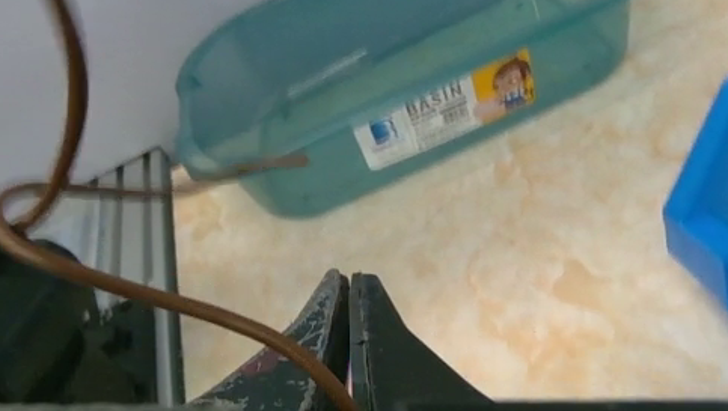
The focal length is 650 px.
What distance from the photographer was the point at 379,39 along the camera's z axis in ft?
2.01

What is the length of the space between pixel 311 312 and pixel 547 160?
0.35 meters

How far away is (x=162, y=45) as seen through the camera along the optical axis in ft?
1.97

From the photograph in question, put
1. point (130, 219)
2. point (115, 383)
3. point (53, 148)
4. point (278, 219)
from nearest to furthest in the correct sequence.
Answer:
point (115, 383), point (278, 219), point (130, 219), point (53, 148)

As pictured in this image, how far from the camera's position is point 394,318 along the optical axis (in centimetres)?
11.2

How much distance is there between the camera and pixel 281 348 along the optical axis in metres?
0.10

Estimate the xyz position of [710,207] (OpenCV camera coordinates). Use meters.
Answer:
(0.158, 0.001, 0.293)

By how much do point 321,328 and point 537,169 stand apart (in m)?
0.35

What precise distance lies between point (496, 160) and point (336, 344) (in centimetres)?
37.1

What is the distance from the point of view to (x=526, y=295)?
36.7cm

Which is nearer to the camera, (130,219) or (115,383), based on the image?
(115,383)

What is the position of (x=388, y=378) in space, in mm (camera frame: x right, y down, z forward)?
(3, 23, 86)

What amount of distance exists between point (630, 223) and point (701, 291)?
5.9 cm

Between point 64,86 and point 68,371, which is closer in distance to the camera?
point 68,371

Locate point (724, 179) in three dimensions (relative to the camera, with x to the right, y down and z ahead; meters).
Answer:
(0.160, -0.011, 0.287)

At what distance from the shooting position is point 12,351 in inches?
12.41

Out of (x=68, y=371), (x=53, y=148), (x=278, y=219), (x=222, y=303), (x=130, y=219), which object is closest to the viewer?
(x=68, y=371)

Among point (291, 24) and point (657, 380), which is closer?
point (657, 380)

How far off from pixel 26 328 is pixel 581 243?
0.30 m

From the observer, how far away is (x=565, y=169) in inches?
16.70

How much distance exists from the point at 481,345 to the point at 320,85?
33.9 centimetres

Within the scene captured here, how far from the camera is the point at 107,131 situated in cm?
63.7

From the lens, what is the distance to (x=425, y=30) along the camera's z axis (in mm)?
611
